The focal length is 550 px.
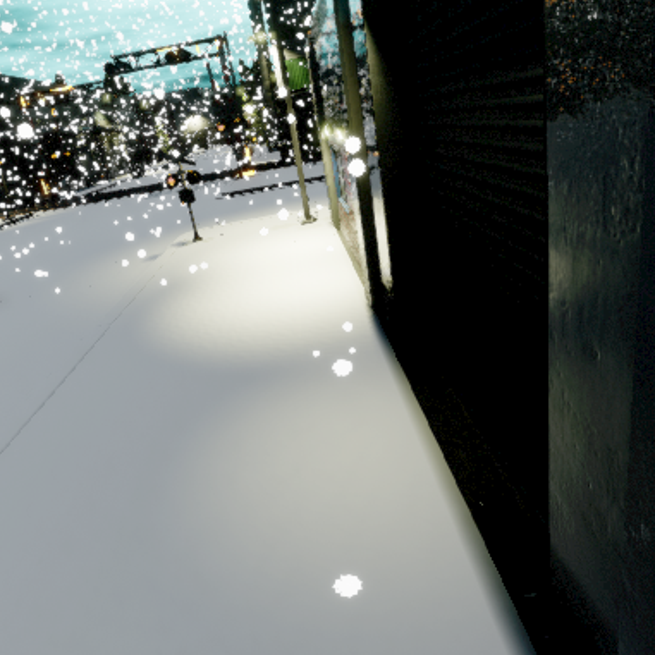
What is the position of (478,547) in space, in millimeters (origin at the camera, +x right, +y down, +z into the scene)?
(1101, 1624, 4080)

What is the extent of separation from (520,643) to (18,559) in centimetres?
406

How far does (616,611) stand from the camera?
254 cm

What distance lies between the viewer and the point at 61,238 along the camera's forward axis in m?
26.3

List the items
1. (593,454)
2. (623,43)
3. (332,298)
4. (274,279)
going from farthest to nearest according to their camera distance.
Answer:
1. (274,279)
2. (332,298)
3. (593,454)
4. (623,43)

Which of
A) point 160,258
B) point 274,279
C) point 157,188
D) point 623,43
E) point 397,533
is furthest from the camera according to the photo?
point 157,188

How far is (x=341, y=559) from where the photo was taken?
4166 millimetres

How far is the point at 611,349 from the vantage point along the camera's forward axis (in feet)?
7.25

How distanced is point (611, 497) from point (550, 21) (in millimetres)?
1984

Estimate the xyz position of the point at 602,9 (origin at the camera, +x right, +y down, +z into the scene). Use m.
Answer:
(0.92, -1.07, 1.91)

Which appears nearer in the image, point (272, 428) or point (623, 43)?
point (623, 43)

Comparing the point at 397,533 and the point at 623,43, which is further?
the point at 397,533

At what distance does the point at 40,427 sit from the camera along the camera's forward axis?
6.96 m

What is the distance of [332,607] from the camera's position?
12.3 ft

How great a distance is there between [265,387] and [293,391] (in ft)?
1.38

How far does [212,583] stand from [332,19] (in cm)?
743

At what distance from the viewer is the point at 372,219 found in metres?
8.54

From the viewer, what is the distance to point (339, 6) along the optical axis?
751 cm

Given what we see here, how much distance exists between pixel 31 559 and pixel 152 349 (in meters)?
4.76

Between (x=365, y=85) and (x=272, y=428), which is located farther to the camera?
(x=365, y=85)

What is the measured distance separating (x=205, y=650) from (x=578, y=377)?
2.91 meters

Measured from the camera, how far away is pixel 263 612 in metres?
3.78

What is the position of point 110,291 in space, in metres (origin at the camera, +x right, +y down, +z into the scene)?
(-5.84, -0.95, 14.50)
